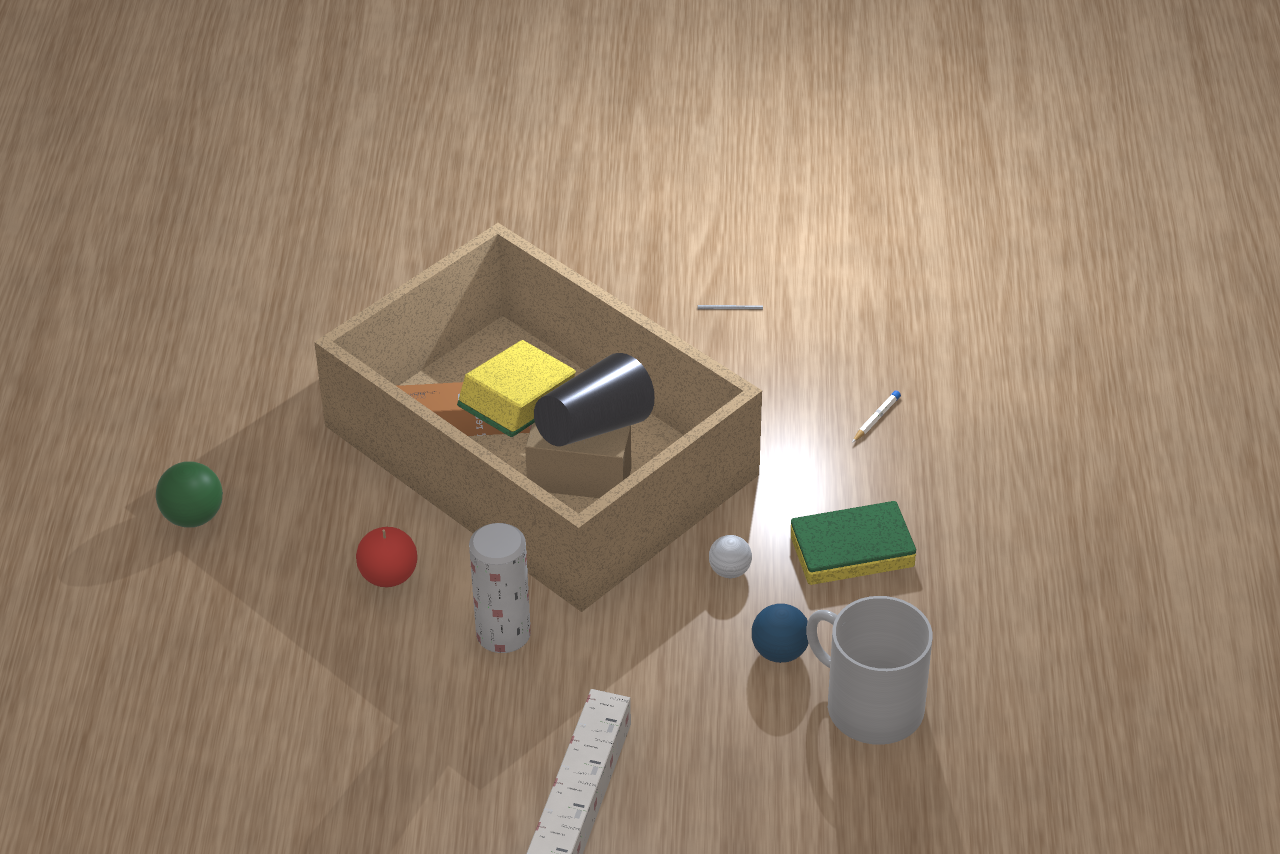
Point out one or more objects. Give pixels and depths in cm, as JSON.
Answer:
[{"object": "sponge", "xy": [852, 542], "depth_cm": 259.4}]

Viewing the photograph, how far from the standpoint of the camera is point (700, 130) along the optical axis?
3.11 meters

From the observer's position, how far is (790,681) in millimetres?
2499

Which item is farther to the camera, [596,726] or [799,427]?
[799,427]

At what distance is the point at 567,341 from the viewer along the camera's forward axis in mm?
2804

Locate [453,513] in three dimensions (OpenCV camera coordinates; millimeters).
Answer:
(-189, 87, 2649)

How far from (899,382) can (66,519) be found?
0.88 metres

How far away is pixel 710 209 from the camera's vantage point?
300.4 centimetres

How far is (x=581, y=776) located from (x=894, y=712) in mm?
296

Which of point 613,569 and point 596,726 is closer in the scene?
point 596,726

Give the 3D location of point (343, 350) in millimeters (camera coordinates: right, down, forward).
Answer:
(-301, -78, 2661)

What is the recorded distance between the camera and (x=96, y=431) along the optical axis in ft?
9.03

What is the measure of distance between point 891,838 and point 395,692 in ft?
1.61

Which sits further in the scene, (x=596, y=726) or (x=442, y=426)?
(x=442, y=426)

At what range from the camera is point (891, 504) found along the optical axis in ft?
8.63

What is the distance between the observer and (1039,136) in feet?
10.16

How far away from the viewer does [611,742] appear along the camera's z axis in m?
2.40

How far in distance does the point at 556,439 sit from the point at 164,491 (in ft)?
1.29
